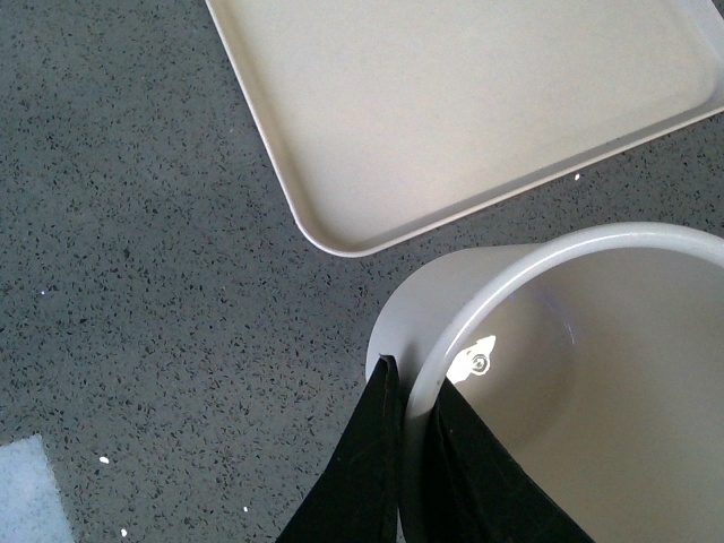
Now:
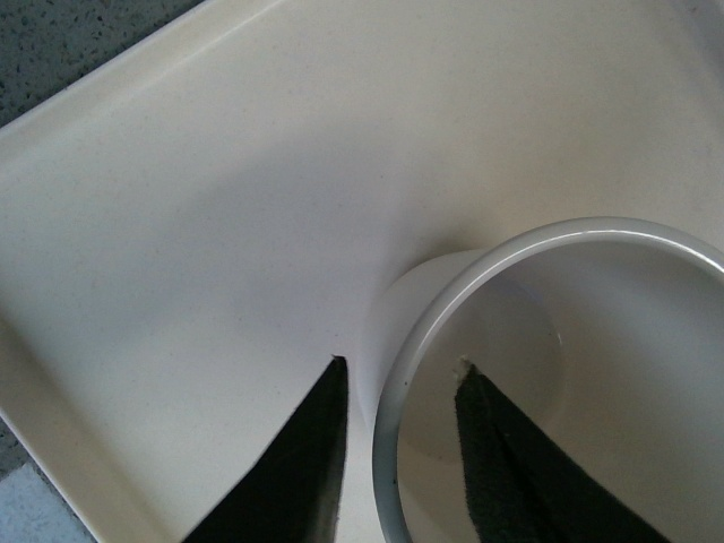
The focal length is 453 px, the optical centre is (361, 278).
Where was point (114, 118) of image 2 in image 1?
out of view
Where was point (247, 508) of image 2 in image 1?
on the gripper
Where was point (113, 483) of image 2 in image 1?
[270, 128]
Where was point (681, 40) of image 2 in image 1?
out of view
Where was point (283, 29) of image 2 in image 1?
out of view
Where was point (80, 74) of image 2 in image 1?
out of view
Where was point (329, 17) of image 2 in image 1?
out of view
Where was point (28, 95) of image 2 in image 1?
out of view
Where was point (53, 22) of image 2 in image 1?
out of view
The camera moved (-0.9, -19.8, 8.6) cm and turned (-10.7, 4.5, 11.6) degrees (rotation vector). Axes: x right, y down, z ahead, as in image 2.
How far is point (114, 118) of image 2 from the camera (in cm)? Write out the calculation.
In image 1: out of view, so can't triangulate
Depth ~ 16.6 cm
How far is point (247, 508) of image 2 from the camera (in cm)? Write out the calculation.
In image 1: it moves with the camera, so can't triangulate
Depth ~ 6.0 cm
